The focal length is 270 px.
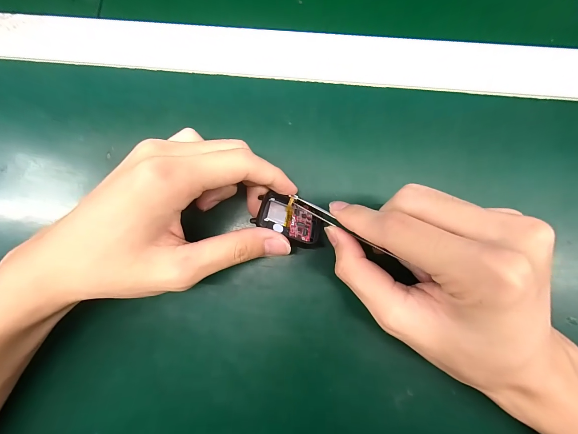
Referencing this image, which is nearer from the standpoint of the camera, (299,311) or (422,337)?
(422,337)

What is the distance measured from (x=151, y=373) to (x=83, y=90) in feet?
0.768

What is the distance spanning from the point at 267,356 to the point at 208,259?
0.089 m

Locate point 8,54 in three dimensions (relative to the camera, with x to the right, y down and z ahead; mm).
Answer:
(-237, -137, 226)

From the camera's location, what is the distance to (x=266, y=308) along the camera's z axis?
0.195 m

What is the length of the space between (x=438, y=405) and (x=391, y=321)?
9.6 centimetres

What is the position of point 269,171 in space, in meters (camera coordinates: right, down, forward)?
(-0.013, -0.029, 0.170)

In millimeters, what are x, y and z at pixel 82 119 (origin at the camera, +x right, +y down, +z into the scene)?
(-170, -80, 221)

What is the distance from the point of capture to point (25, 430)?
198 mm

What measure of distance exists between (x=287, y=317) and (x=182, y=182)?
120 mm

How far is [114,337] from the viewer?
0.198 meters

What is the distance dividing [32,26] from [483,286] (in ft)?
1.219

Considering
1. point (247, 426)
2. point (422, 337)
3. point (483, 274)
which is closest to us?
point (483, 274)

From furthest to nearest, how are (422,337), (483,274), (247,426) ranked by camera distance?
(247,426) → (422,337) → (483,274)

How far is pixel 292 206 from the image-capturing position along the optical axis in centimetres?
19.1

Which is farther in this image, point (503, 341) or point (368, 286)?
point (368, 286)

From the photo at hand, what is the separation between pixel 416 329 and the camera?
0.140 m

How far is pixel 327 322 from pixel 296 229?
71 millimetres

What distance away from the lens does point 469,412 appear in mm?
181

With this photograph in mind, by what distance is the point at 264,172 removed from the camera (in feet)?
0.550

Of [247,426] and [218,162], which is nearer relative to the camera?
[218,162]

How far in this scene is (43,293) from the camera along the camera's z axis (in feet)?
0.469

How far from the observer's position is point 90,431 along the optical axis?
19.6cm
